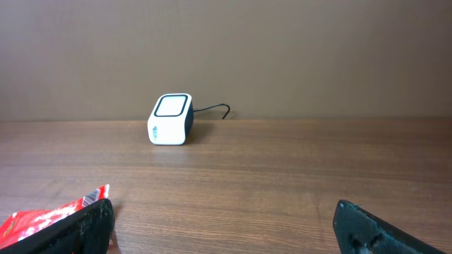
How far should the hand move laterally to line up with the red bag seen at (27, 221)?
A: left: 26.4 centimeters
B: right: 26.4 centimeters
A: left: 26.4 centimeters
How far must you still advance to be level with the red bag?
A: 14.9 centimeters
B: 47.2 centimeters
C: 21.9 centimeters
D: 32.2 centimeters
A: 14.9 centimeters
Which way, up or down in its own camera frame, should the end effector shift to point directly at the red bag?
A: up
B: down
B: down
